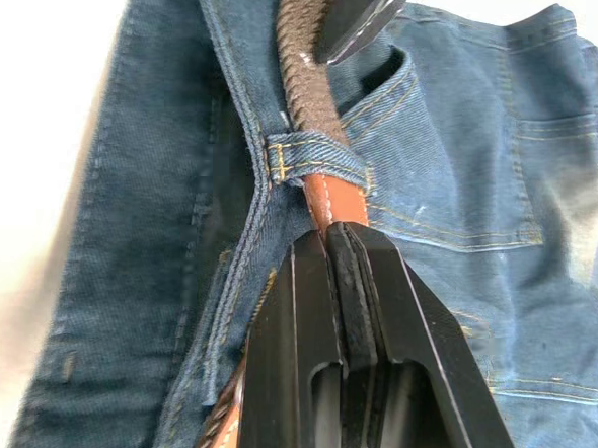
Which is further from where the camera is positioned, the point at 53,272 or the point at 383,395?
the point at 53,272

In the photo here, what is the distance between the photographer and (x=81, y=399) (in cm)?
10.8

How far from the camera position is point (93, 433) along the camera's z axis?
0.10m

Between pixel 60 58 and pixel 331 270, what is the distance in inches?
4.96

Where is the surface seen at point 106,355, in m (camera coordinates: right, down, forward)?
(-0.056, 0.038, 0.114)

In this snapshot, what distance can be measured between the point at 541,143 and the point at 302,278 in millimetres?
227

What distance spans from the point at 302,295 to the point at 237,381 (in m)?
0.04

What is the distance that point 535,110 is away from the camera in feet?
0.78

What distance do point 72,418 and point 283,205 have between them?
0.265 feet

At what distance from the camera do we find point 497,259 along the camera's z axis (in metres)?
0.19

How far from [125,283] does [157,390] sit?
34 millimetres

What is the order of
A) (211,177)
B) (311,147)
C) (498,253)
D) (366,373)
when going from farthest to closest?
(498,253) → (211,177) → (311,147) → (366,373)

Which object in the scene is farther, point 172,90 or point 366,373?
point 172,90

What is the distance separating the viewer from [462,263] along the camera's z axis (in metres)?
0.18

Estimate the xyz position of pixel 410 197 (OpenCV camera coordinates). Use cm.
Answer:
(4.5, -1.1, 16.2)

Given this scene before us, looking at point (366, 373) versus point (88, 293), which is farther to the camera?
point (88, 293)

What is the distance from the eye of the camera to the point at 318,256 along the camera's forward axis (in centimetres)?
7.3

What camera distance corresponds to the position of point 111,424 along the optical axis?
4.23 inches

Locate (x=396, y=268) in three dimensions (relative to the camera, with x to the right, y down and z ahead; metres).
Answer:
(0.017, 0.008, 0.071)

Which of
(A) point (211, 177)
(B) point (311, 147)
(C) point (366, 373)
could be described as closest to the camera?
(C) point (366, 373)

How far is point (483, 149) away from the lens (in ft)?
0.67

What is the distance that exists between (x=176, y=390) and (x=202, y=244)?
4.7cm

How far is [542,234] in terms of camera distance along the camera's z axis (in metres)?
0.22
